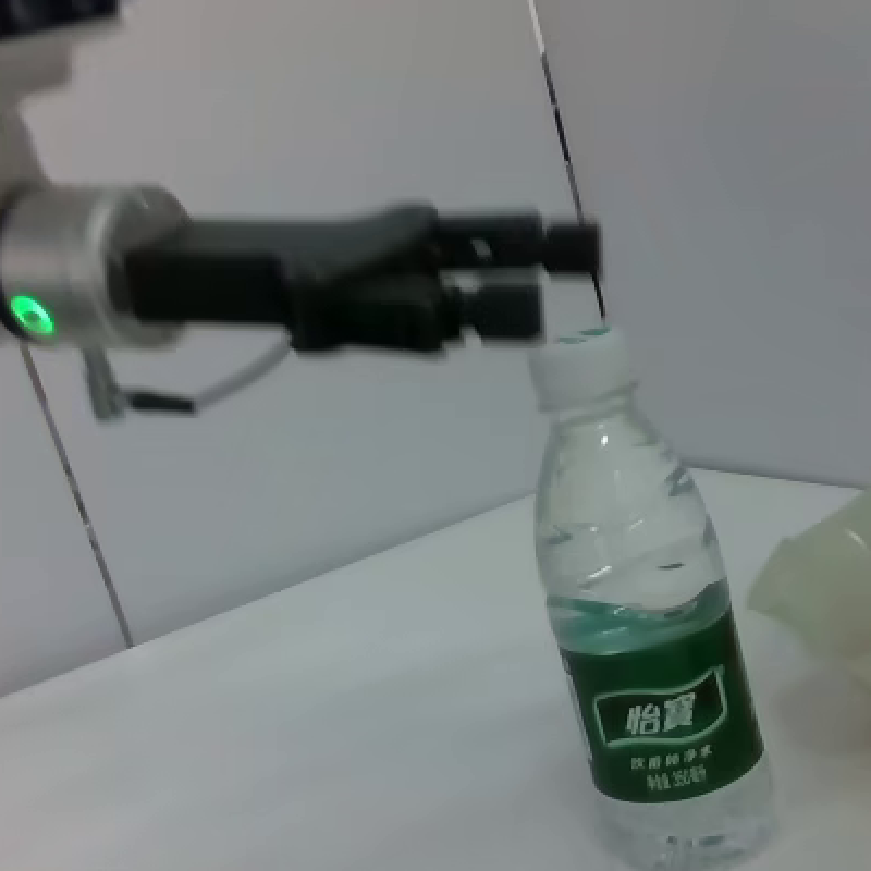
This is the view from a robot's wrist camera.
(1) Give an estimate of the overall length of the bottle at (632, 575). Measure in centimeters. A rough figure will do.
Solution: 18 cm.
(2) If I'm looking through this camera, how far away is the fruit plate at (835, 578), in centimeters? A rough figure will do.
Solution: 54 cm.
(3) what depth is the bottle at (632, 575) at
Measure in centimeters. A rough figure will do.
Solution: 40 cm.
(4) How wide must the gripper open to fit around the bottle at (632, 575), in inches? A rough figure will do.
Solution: 2 in.
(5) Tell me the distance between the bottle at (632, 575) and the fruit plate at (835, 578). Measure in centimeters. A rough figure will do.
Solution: 17 cm.
